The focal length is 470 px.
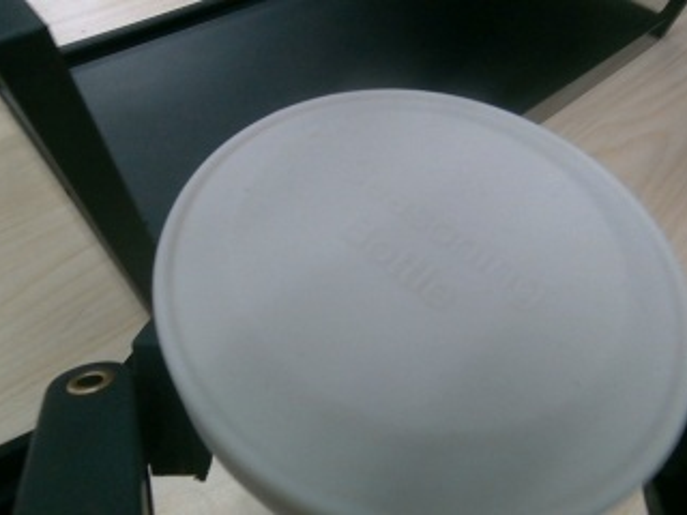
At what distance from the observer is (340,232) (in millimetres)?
75

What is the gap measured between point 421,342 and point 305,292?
1.8 cm

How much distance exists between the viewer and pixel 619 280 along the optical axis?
0.237ft

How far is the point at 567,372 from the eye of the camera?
6.4cm

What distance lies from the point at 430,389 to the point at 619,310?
0.032 metres

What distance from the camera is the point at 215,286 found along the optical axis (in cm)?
6.9

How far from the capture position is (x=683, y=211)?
0.799 ft

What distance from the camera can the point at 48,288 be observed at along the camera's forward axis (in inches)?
7.87

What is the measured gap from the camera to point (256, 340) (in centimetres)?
6.5

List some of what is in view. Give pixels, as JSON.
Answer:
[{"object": "lid", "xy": [424, 299]}]

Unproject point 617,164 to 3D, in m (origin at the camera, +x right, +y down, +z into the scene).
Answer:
(0.151, -0.052, 0.259)

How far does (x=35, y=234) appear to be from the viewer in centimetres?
21.5

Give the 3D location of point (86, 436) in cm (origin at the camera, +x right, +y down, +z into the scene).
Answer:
(-3.5, 2.5, 6.3)

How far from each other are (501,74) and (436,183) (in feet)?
0.783

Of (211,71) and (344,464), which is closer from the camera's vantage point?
(344,464)

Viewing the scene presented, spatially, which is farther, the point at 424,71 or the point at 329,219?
the point at 424,71

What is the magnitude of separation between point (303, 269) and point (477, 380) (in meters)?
0.029

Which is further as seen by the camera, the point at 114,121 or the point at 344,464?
the point at 114,121
